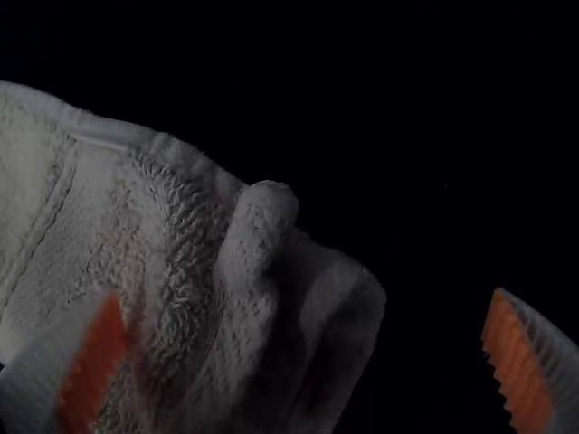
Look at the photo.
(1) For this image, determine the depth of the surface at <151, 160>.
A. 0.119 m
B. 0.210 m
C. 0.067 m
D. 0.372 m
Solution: A. 0.119 m
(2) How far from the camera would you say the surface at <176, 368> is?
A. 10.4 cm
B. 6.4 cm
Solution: A. 10.4 cm
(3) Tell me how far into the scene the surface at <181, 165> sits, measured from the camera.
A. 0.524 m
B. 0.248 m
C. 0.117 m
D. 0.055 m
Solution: C. 0.117 m
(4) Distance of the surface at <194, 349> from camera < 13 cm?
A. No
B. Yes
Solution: B. Yes
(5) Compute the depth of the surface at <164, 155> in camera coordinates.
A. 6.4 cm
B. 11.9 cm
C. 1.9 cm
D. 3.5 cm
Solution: B. 11.9 cm
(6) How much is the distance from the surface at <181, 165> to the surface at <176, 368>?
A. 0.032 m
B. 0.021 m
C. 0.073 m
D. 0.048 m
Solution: D. 0.048 m
